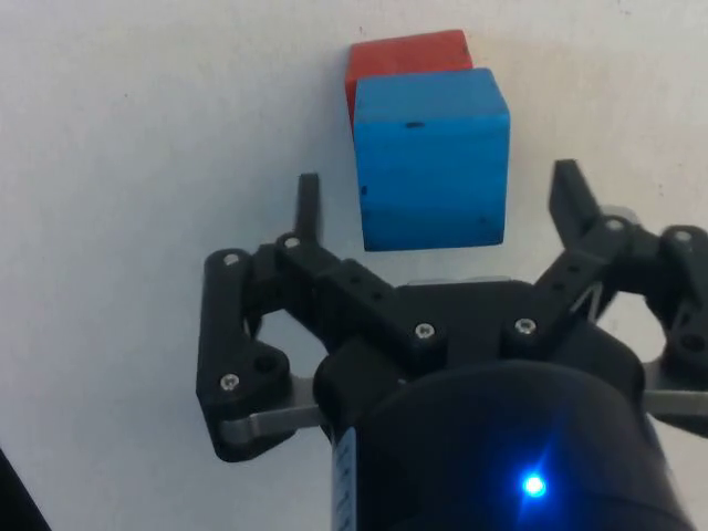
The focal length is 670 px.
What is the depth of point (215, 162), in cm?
33.8
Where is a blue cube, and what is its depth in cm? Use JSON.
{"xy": [431, 132], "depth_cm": 21.4}
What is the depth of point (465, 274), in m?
0.368
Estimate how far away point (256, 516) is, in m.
0.500
